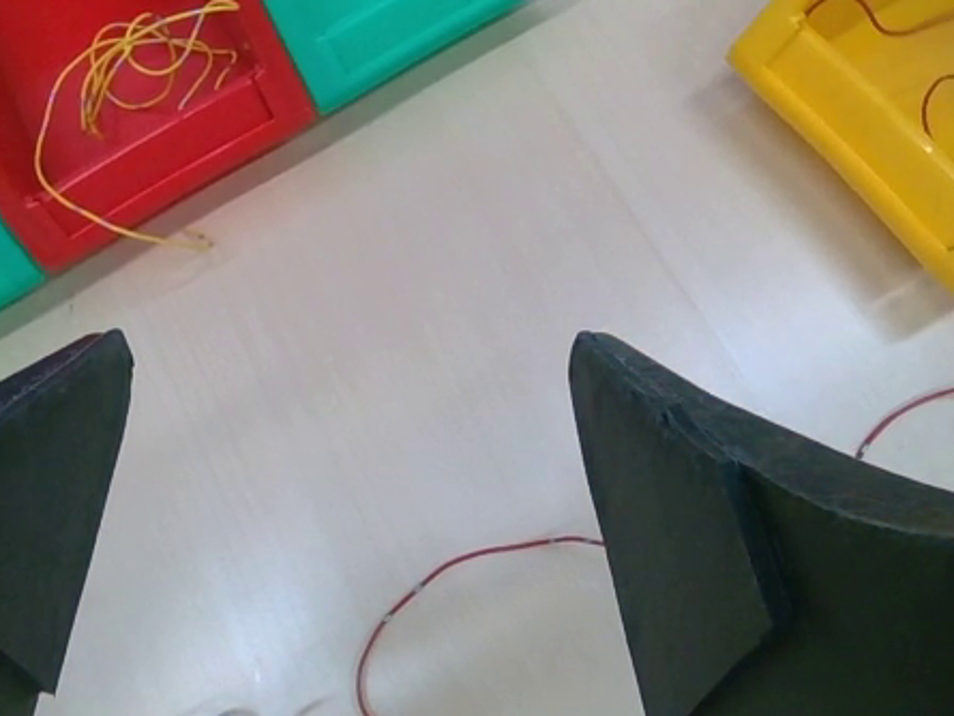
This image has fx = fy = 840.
- Which side of the image should the yellow bin at x=905, y=52 move toward to become horizontally centred?
[1] right
[2] left
- [2] left
- Would the gripper's fingertips be short of the yellow bin at x=905, y=52 after a 38 cm push forward?
[1] No
[2] Yes
- [1] No
